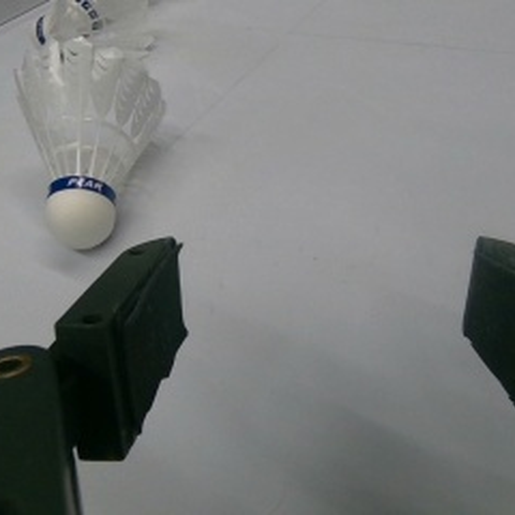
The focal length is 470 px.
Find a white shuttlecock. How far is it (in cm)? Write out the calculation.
Location: (89, 93)
Edge pixels: (76, 38), (115, 203)
Size in the image = √((115 - 76)² + (203 - 38)²) = 170 px
Physical size ≈ 6.9 cm
Depth = focal length × physical size / size in the image = 470 × 6.9 / 170 = 19.1 cm
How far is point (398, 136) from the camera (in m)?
0.215
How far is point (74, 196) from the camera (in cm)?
17.1
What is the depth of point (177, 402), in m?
0.137
